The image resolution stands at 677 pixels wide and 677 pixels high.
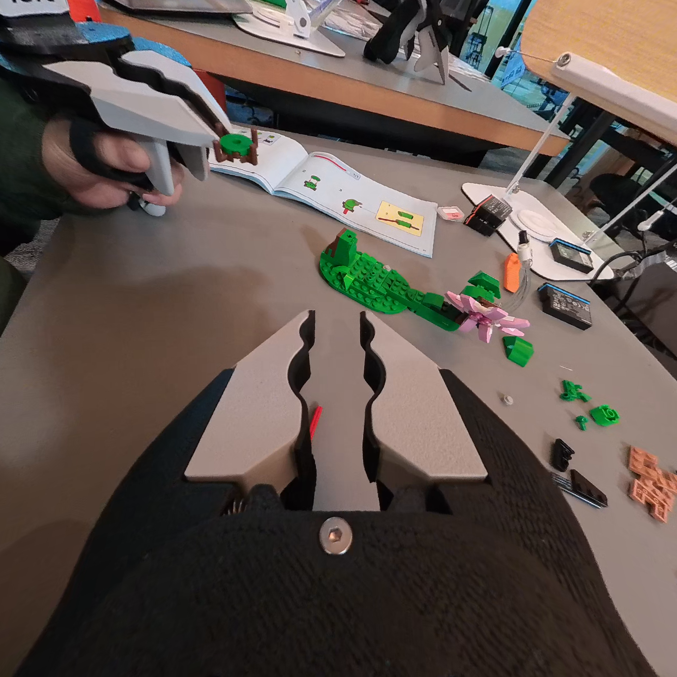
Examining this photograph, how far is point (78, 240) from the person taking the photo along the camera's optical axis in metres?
0.221

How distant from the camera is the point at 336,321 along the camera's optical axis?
23.8 centimetres

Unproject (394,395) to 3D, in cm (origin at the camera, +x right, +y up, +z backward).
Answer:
(1.7, -1.7, -8.4)

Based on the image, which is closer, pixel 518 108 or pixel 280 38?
pixel 280 38

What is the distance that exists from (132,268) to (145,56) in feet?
0.433

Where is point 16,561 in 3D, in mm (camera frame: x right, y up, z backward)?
(-136, -94, -120)

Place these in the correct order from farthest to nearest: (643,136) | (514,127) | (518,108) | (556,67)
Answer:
1. (643,136)
2. (518,108)
3. (514,127)
4. (556,67)

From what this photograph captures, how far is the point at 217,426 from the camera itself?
0.075m

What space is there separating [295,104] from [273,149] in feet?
0.427

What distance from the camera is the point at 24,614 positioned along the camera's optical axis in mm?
112

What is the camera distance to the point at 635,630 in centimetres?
16.2

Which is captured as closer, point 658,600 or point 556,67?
point 658,600

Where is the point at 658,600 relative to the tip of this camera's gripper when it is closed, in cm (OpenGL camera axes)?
(19.6, -17.4, -2.1)

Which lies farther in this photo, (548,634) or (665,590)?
(665,590)

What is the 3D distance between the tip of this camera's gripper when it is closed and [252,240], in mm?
164

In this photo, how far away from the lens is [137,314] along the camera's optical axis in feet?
0.649

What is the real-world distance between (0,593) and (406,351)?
187mm

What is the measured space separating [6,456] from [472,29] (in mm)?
5577

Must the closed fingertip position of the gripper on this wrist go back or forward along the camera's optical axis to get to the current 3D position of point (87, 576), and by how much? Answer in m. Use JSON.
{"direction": "back", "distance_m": 0.105}

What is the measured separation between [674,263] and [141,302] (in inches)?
25.18

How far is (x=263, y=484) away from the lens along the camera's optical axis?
2.40 inches

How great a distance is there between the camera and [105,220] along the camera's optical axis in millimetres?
240

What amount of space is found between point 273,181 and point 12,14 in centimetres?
19.9

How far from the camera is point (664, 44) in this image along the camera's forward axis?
28.8 cm

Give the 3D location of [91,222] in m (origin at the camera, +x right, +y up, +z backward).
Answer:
(-0.204, 0.096, -0.234)

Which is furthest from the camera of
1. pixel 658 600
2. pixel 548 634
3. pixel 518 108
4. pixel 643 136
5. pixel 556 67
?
pixel 643 136

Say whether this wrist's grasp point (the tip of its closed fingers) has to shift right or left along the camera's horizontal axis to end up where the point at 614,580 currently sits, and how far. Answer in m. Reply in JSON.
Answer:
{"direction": "right", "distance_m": 0.169}
